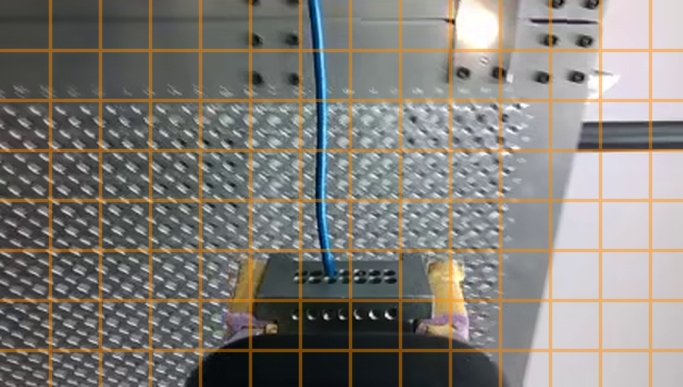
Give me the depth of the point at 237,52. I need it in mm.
388mm

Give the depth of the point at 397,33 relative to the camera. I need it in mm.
393mm

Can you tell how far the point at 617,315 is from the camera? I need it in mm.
557mm

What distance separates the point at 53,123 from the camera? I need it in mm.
401mm

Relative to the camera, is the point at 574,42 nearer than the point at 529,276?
yes

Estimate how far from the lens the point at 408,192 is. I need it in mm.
447mm

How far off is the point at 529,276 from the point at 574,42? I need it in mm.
224mm

